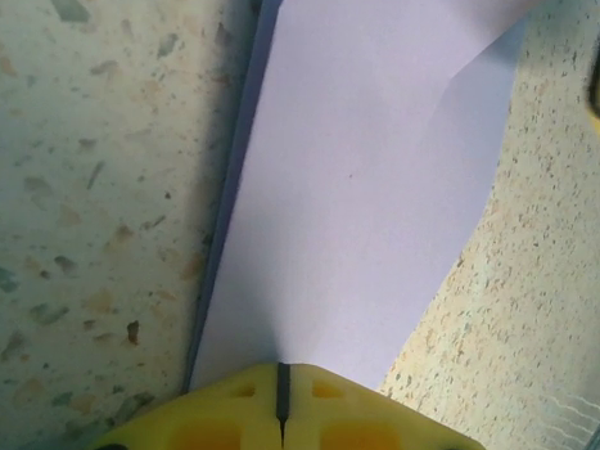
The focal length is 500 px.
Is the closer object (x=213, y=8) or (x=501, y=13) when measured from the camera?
(x=213, y=8)

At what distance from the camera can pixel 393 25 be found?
93 millimetres

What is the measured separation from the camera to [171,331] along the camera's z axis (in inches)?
2.94

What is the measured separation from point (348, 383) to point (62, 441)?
43 millimetres

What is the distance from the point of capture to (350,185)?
0.097 meters

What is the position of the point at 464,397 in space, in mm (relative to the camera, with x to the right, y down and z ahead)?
(57, 60, 179)

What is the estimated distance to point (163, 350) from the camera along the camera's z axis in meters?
0.075

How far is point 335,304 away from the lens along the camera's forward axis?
10.4 cm

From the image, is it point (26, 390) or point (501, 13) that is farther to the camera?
point (501, 13)

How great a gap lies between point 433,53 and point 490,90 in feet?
0.109

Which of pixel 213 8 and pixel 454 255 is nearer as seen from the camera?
pixel 213 8

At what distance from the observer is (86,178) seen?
59mm

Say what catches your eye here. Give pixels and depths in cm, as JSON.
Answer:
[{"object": "folded lavender sheet", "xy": [379, 158], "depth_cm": 10.2}]

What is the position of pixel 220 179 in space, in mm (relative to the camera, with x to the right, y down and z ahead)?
(-12, -7, 74)

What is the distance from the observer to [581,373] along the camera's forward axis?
0.336 m

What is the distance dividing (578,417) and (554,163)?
0.272 meters

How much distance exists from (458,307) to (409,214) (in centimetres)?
5.2

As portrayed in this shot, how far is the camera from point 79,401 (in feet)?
0.217
